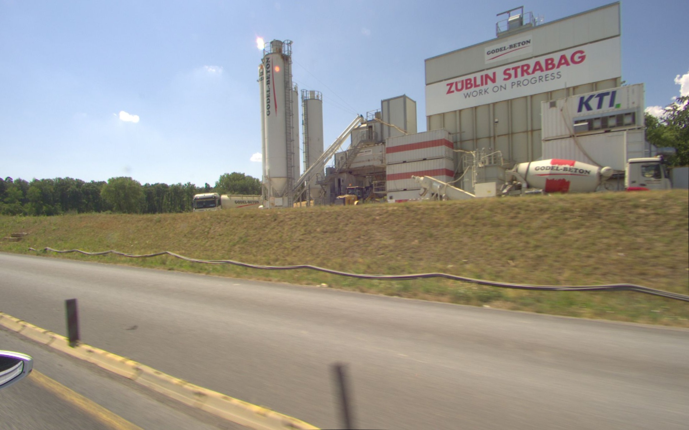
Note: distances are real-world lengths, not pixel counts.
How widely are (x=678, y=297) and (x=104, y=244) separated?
2653cm

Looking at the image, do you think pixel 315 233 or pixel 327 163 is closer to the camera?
pixel 315 233

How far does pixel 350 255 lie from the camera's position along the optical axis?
42.0 feet

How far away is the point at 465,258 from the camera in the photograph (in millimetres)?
10811

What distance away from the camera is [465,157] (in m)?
34.5

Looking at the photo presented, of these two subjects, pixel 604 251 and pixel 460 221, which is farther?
pixel 460 221

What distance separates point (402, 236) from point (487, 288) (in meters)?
4.29

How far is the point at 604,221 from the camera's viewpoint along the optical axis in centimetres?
1015

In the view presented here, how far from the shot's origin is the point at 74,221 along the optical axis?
96.5 feet

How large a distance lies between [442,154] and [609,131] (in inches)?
479

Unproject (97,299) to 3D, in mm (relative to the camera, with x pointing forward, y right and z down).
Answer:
(7143, -5029, 1528)

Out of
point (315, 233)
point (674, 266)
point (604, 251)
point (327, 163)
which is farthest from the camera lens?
point (327, 163)

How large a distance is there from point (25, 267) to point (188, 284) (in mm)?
8405

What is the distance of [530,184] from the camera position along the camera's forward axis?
81.0 ft

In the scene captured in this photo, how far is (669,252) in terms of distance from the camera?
8641mm

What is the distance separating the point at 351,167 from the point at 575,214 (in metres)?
31.5

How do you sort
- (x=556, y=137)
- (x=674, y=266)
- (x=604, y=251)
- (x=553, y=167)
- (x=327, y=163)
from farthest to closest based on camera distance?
1. (x=327, y=163)
2. (x=556, y=137)
3. (x=553, y=167)
4. (x=604, y=251)
5. (x=674, y=266)

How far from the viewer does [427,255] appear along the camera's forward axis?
1147 cm

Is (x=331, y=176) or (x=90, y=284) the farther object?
(x=331, y=176)

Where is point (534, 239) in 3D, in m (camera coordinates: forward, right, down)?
(10.46, 5.64, 0.53)

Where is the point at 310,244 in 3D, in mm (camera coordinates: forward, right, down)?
(14343, -1390, 908)

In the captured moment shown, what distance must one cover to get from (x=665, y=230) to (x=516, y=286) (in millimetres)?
4216

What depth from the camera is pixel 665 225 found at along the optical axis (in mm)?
9332
